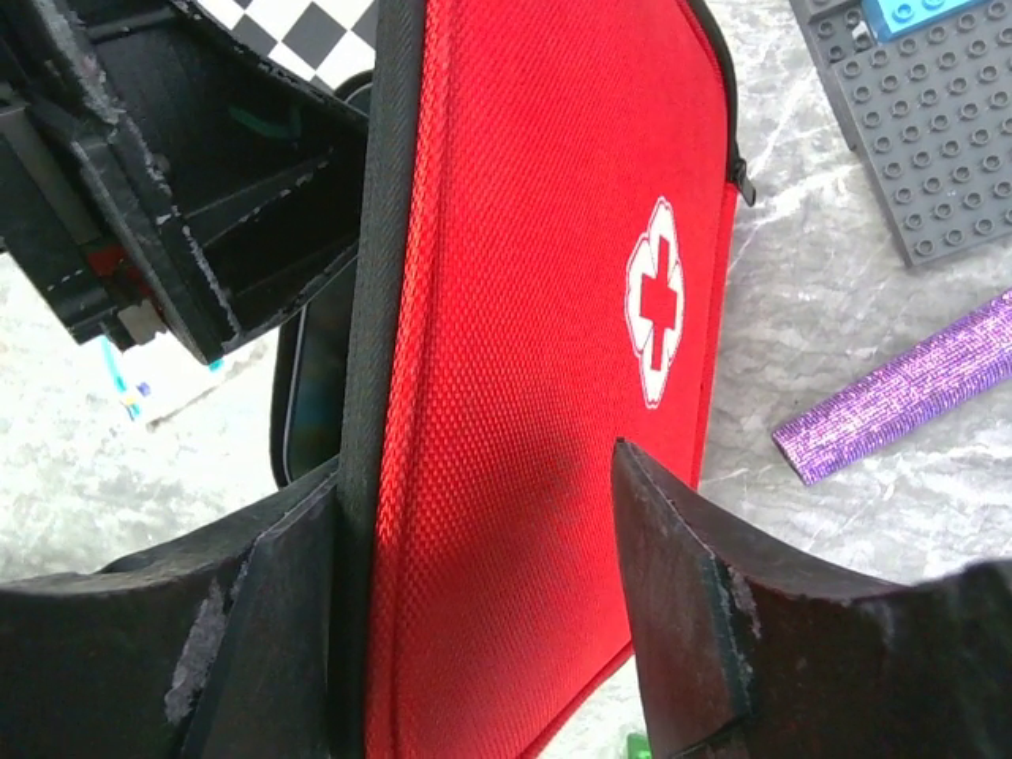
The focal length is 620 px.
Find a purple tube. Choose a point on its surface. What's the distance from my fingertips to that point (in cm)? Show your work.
Where the fingertips would meet: at (495, 453), depth ≈ 14.9 cm
Purple tube: at (965, 359), depth ≈ 33.2 cm
Forward = object depth - fingertip depth = 33.2 - 14.9 = 18.3 cm
Right of the fingertips ≈ 24.7 cm
Down from the fingertips ≈ -2.7 cm
Total distance = √(forward² + right² + down²) = √(18.3² + 24.7² + (-2.7)²) = 30.9 cm
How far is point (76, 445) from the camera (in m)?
0.464
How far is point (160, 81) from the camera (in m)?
0.118
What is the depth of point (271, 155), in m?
0.139
